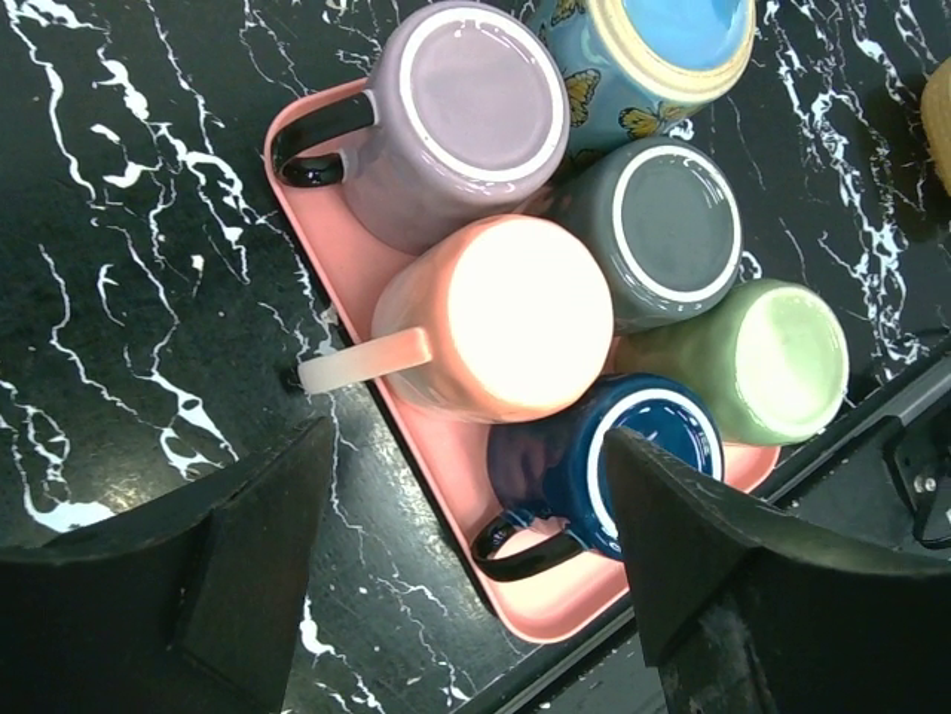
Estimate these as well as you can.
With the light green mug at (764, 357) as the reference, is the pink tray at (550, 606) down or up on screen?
down
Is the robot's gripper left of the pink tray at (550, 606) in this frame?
yes
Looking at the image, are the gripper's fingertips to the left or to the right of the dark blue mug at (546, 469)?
left
